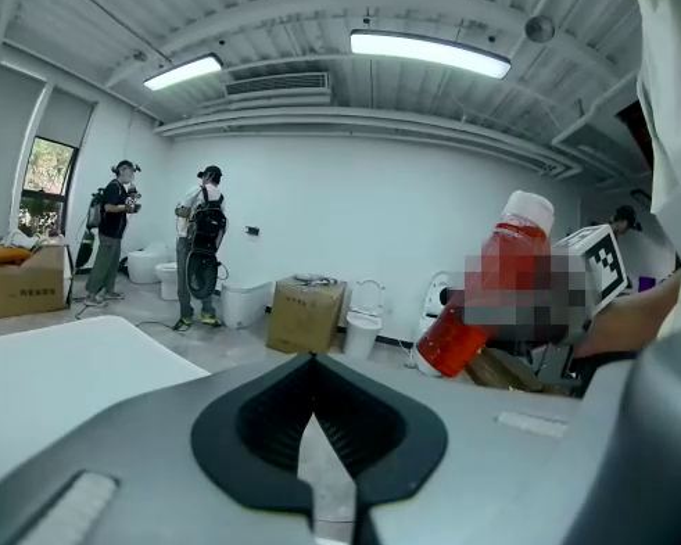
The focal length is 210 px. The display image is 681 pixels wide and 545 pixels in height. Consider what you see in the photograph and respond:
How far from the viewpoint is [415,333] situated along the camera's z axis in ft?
5.96

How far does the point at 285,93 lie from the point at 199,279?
165.0cm

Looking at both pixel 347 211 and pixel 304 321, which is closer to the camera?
pixel 304 321

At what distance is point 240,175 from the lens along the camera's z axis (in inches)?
73.27

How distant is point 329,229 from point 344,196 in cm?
32.9

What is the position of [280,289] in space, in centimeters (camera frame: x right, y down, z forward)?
(-41.0, 11.9, 140.6)

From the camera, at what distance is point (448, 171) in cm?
170.0

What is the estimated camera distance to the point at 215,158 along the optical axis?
6.099 feet

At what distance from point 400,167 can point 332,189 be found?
639mm

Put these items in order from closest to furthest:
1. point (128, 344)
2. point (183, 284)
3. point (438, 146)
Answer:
point (128, 344) → point (183, 284) → point (438, 146)

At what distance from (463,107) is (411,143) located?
56.7 cm

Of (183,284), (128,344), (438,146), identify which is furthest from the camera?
(438,146)

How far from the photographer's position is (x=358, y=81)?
1322 mm

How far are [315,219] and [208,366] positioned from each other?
143.6 cm

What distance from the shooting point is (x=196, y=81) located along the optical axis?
1.17 m

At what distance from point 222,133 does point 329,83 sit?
130.2 cm

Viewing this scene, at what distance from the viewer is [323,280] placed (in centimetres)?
169.5

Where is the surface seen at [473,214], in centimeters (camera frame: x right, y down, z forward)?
(119.9, -49.9, 172.5)

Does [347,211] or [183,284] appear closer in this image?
[183,284]

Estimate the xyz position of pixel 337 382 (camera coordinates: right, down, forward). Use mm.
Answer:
(0, 50, 90)

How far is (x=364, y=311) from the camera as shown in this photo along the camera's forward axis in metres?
1.74

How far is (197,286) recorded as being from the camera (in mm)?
1300

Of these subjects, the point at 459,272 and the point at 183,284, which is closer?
the point at 183,284
